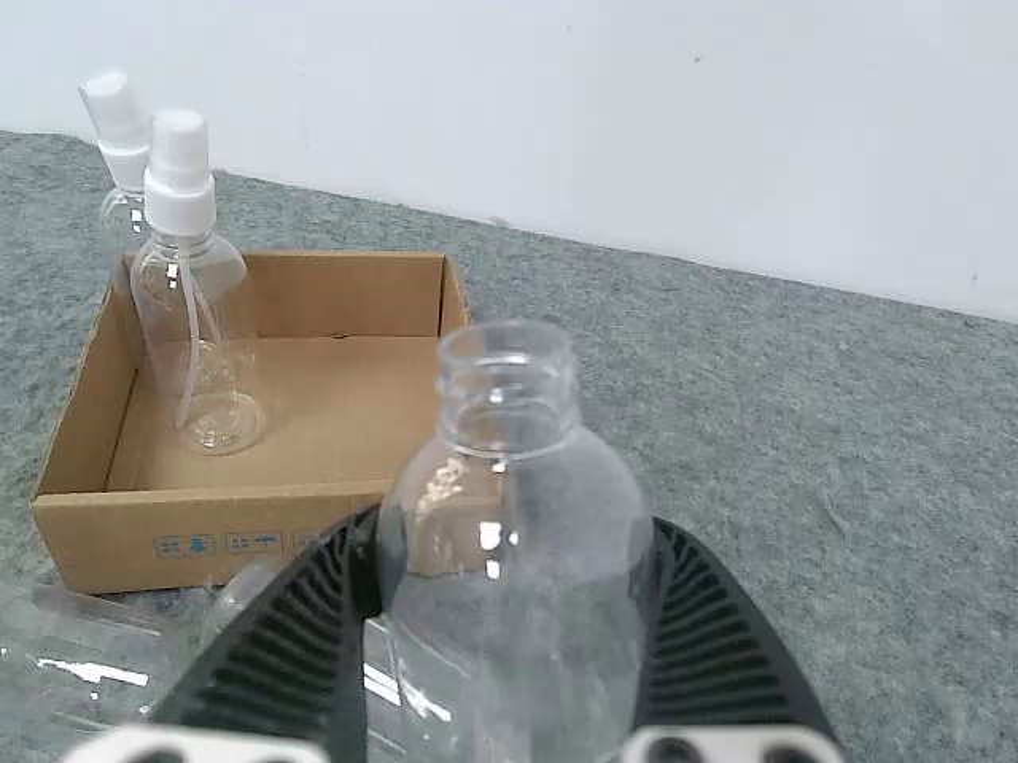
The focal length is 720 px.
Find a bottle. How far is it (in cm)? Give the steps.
Pixel: (517, 531)
Edges: (379, 542), (651, 542)
Size in pixels = 651 - 379 = 272 px
True size: about 4.4 cm
Distance = focal length * true size / size in pixels = 720 * 4.4 / 272 = 11.6 cm
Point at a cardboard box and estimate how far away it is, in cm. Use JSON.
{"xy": [139, 512], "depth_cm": 29.5}
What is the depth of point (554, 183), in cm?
60.9
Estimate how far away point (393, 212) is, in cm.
62.9
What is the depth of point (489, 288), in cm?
56.5
